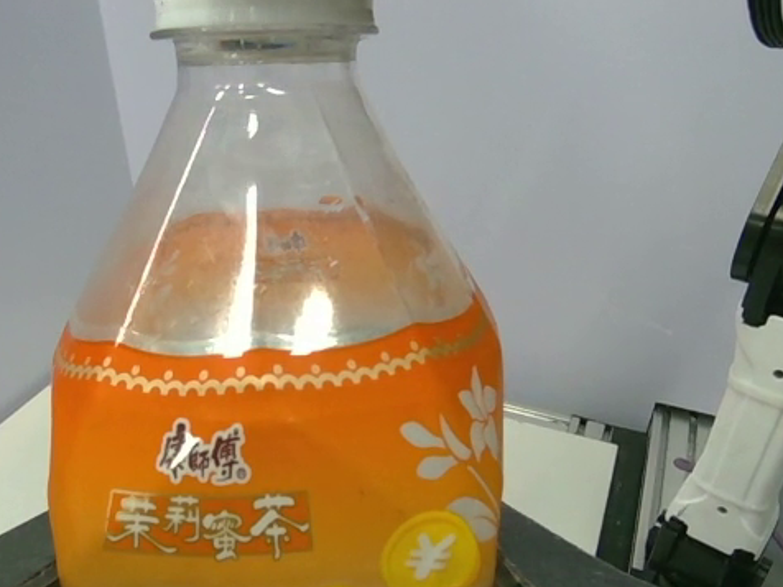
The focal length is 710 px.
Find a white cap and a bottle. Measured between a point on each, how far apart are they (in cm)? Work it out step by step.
White cap: at (236, 4), depth ≈ 8.5 cm
Bottle: at (275, 459), depth ≈ 7.7 cm
Offset across the image ≈ 5.4 cm
Depth offset = 8.5 - 7.7 = 0.8 cm
Straight-line distance = √(offset across the image² + depth offset²) = √(5.4² + 0.8²) = 5.5 cm
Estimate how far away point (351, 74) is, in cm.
9.6
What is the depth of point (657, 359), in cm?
82.0
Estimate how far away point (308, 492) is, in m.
0.08
